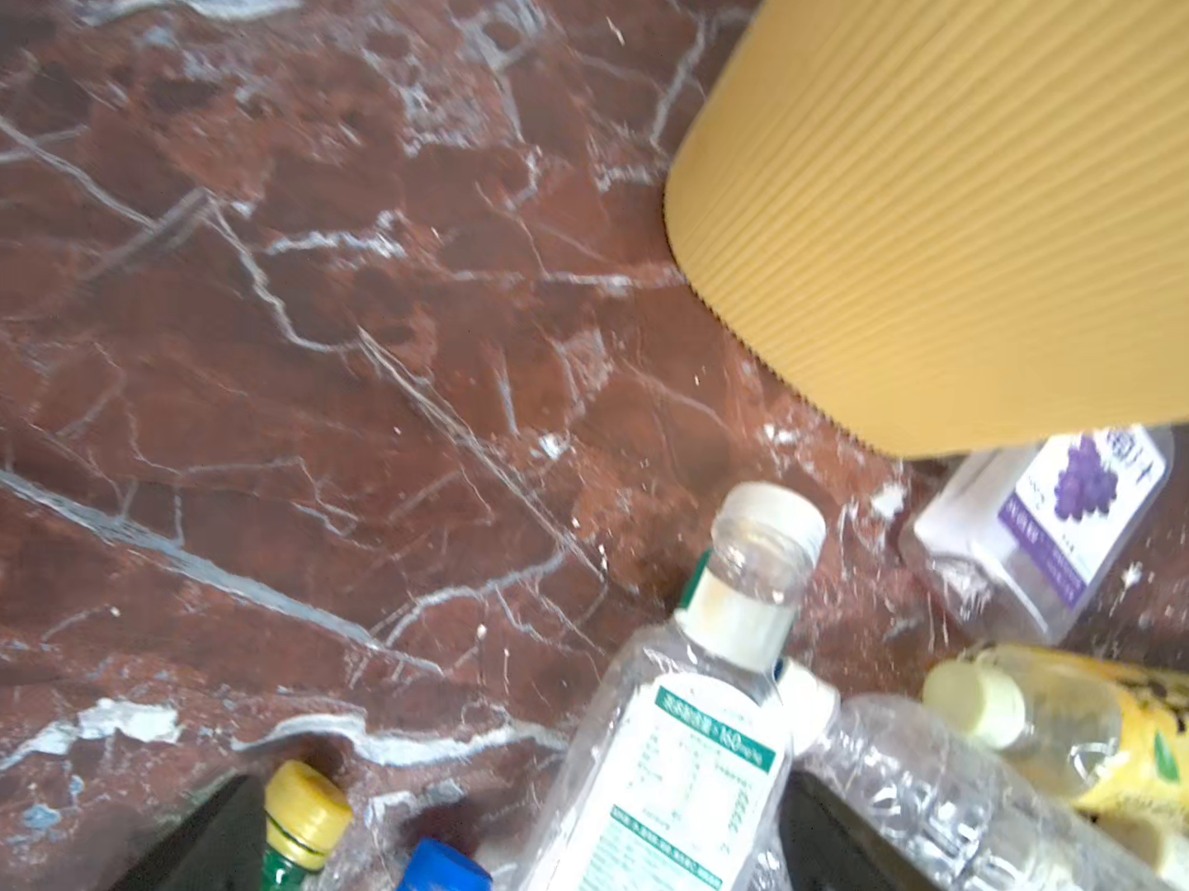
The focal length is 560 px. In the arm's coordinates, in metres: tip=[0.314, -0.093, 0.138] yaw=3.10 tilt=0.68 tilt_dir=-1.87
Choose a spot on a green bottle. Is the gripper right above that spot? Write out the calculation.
Green bottle: at (306, 804)
Where the gripper would land: (448, 694)
Offset right in the picture: about -0.047 m
Offset up in the picture: about -0.026 m
Picture right, in the arm's axes = (cos(yaw), sin(yaw)) = (cos(3.10), sin(3.10)) = (-0.999, 0.042)
Picture up, in the arm's axes = (-sin(yaw), cos(yaw)) = (-0.042, -0.999)
Move = offset right * picture right + offset up * picture up = -0.047 * (-0.999, 0.042) + (-0.026) * (-0.042, -0.999) = (0.048, 0.024) m
New position = tip + move = (0.314, -0.093) + (0.048, 0.024) = (0.362, -0.069) m
Length of the move = sqrt(0.048^2 + 0.024^2) = 0.054 m
Lined up (within 0.02 m)? 0.054 >= 0.02, so no
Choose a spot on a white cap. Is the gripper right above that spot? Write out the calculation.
White cap: at (972, 694)
Where the gripper would land: (448, 694)
Offset right in the picture: about 0.207 m
Offset up in the picture: about -0.002 m
Picture right, in the arm's axes = (cos(yaw), sin(yaw)) = (cos(3.10), sin(3.10)) = (-0.999, 0.042)
Picture up, in the arm's axes = (-sin(yaw), cos(yaw)) = (-0.042, -0.999)
Move = offset right * picture right + offset up * picture up = 0.207 * (-0.999, 0.042) + (-0.002) * (-0.042, -0.999) = (-0.207, 0.011) m
New position = tip + move = (0.314, -0.093) + (-0.207, 0.011) = (0.107, -0.082) m
Length of the move = sqrt((-0.207)^2 + 0.011^2) = 0.207 m
Lined up (within 0.02 m)? 0.207 >= 0.02, so no
